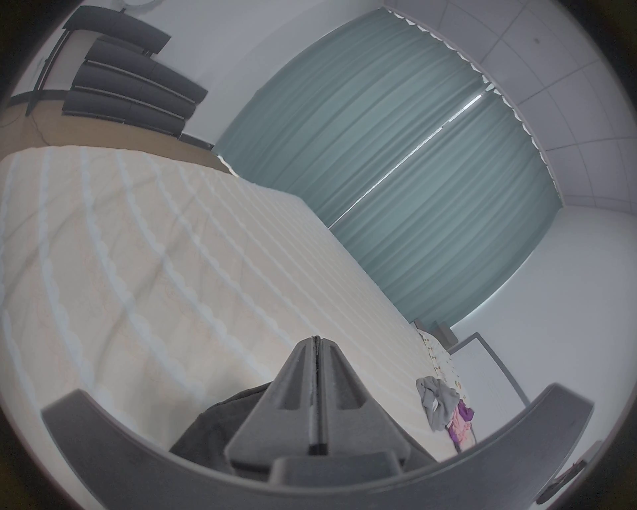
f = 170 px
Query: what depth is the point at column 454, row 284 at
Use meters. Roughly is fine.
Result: 1.45 m
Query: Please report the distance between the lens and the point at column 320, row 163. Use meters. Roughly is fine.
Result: 1.49 m
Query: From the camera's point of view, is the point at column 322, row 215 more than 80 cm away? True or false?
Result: true
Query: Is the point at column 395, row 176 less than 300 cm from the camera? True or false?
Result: true
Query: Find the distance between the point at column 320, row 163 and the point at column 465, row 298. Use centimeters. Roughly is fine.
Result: 204 cm
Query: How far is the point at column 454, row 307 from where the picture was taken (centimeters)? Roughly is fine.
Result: 151 cm
